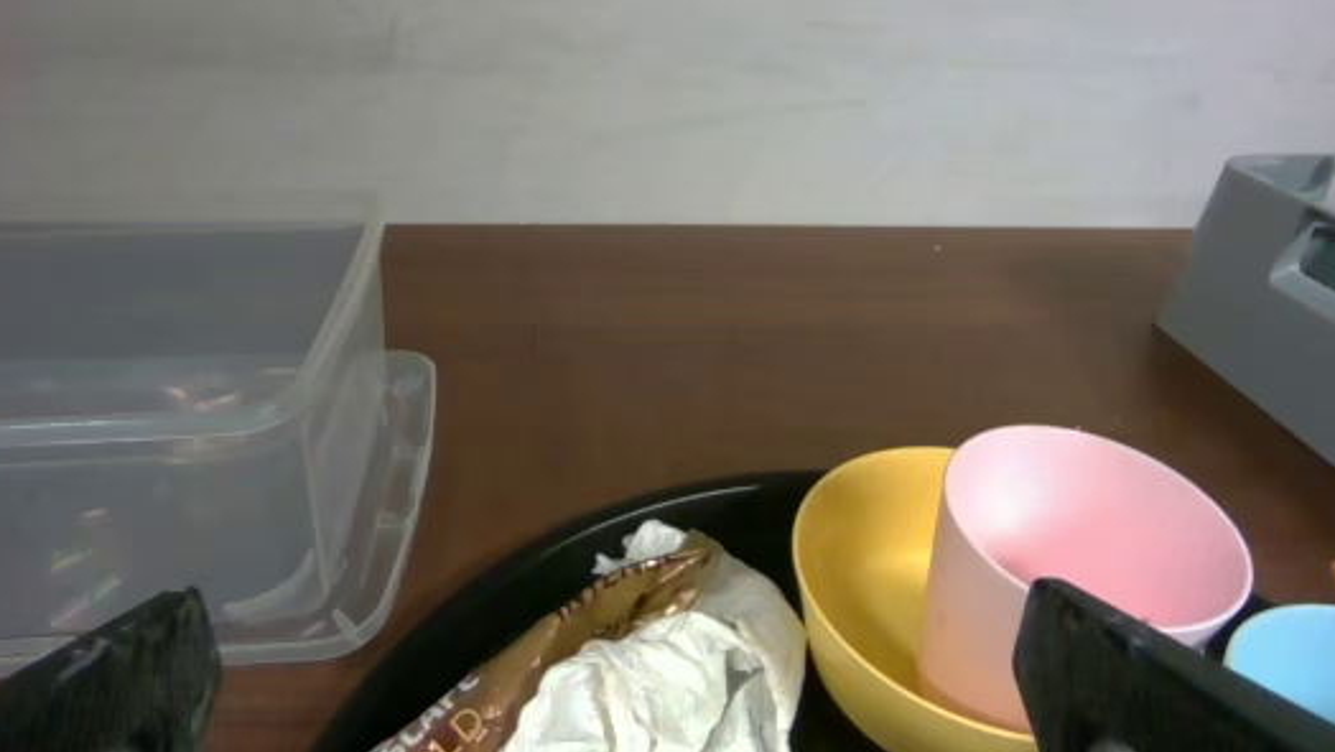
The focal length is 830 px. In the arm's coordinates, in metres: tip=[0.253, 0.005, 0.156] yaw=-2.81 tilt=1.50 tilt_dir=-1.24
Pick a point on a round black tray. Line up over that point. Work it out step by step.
Round black tray: at (737, 508)
Spot straight below the gripper: below the image
Gap right in the image ≈ 0.048 m
Gap up in the image ≈ 0.193 m
Image right, in the arm's axes = (cos(yaw), sin(yaw)) = (cos(-2.81), sin(-2.81)) = (-0.946, -0.326)
Image up, in the arm's axes = (-sin(yaw), cos(yaw)) = (0.326, -0.946)
Move = gap right × image right + gap up × image up = 0.048 × (-0.946, -0.326) + 0.193 × (0.326, -0.946) = (0.018, -0.198) m
Target = tip + move = (0.253, 0.005) + (0.018, -0.198) = (0.271, -0.193) m
Distance to move = √(0.018² + (-0.198)²) = 0.199 m
Already lined up (within 0.02 m)? 0.199 ≥ 0.02, so no
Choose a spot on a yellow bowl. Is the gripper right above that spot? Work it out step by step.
Yellow bowl: at (867, 516)
Spot straight below the gripper: below the image
Gap right in the image ≈ 0.092 m
Gap up in the image ≈ 0.166 m
Image right, in the arm's axes = (cos(yaw), sin(yaw)) = (cos(-2.81), sin(-2.81)) = (-0.946, -0.326)
Image up, in the arm's axes = (-sin(yaw), cos(yaw)) = (0.326, -0.946)
Move = gap right × image right + gap up × image up = 0.092 × (-0.946, -0.326) + 0.166 × (0.326, -0.946) = (-0.033, -0.187) m
Target = tip + move = (0.253, 0.005) + (-0.033, -0.187) = (0.220, -0.182) m
Distance to move = √((-0.033)² + (-0.187)²) = 0.190 m
Lined up (within 0.02 m)? 0.190 ≥ 0.02, so no
